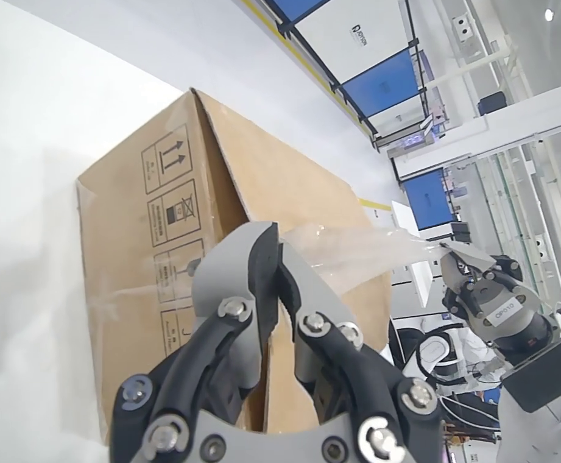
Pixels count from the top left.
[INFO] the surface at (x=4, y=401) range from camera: 18 centimetres.
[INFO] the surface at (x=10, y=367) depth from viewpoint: 19 centimetres.
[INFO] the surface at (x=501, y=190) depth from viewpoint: 564 centimetres.
